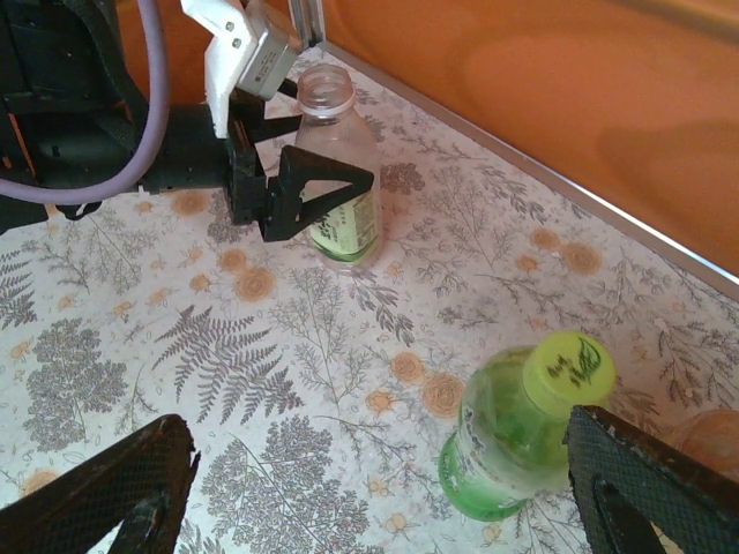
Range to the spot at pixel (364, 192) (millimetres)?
342 mm
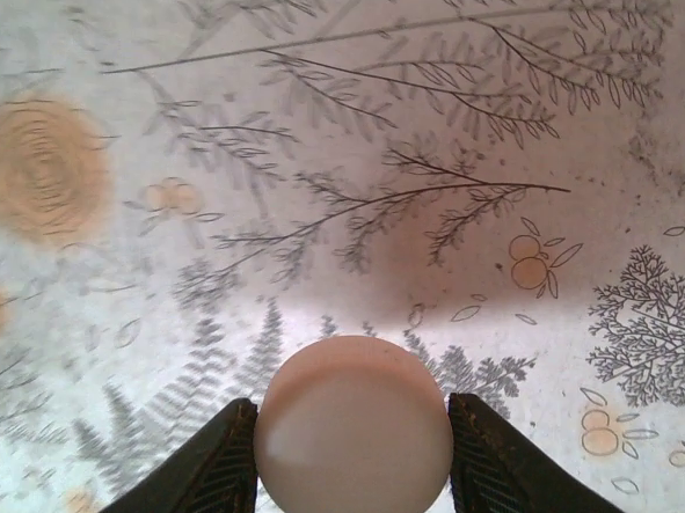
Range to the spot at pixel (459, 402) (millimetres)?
87 mm
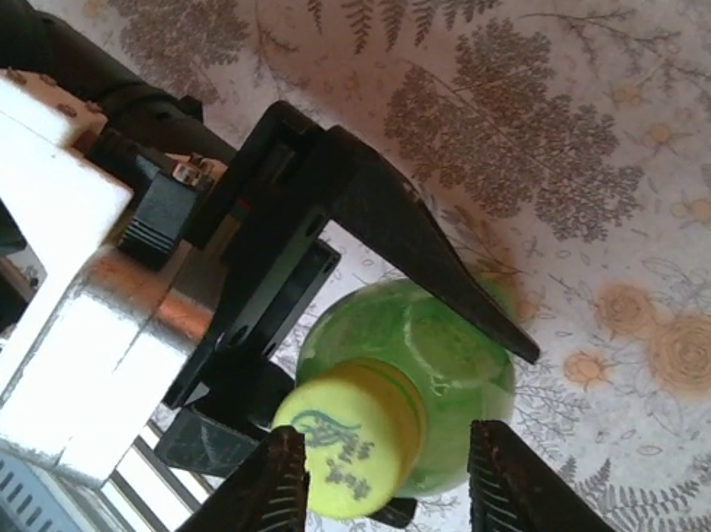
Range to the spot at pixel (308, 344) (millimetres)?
170 mm
